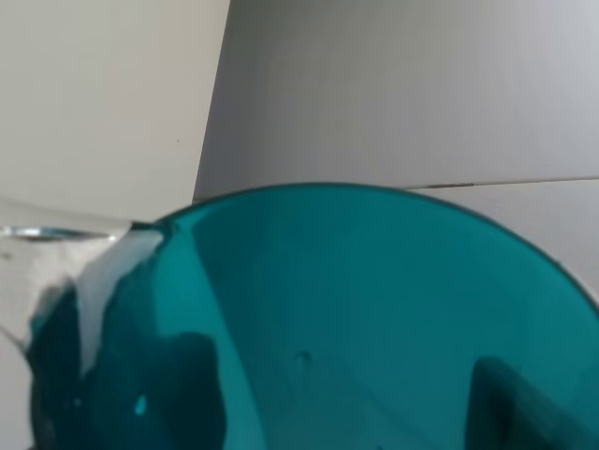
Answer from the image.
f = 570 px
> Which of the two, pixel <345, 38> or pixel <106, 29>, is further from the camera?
Pixel <345, 38>, it's more distant.
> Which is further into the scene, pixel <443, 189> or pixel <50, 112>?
Pixel <443, 189> sits farther back.
